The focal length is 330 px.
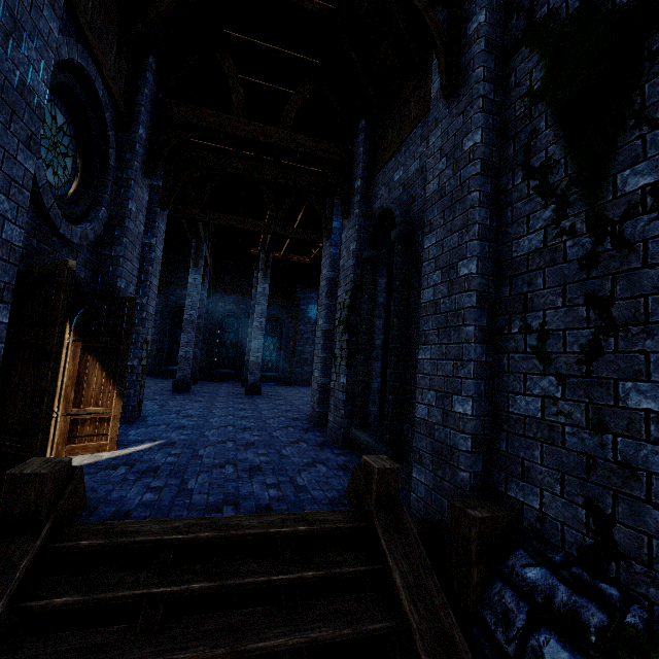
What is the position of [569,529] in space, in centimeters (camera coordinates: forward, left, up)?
(256, -187, -156)

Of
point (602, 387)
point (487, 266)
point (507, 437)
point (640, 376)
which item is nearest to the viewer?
point (640, 376)

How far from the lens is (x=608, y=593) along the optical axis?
2.21 m

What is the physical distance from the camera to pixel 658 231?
221cm

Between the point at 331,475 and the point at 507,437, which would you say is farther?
the point at 331,475

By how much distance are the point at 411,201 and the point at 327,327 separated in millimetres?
4439

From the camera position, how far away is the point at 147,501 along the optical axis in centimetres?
384

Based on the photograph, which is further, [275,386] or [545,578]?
[275,386]

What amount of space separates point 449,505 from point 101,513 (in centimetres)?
361

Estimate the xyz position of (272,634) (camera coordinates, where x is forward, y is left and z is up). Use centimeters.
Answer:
(229, 40, -213)

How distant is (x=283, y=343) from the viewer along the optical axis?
2331 cm

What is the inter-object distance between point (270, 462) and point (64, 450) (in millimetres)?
3164

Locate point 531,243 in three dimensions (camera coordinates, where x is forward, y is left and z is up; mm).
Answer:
(3166, -1944, 826)

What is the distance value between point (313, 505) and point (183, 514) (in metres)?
1.49

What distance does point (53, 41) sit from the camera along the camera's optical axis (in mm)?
3365

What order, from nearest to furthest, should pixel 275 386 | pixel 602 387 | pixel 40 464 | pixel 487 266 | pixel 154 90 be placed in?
pixel 602 387, pixel 40 464, pixel 487 266, pixel 154 90, pixel 275 386

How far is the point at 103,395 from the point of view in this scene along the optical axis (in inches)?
217

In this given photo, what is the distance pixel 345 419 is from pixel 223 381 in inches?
629

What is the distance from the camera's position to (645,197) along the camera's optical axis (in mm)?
2301

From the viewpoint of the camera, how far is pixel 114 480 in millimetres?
4387

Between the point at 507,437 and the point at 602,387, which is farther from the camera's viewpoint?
the point at 507,437

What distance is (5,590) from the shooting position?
2.09 meters

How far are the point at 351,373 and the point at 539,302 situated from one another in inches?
177
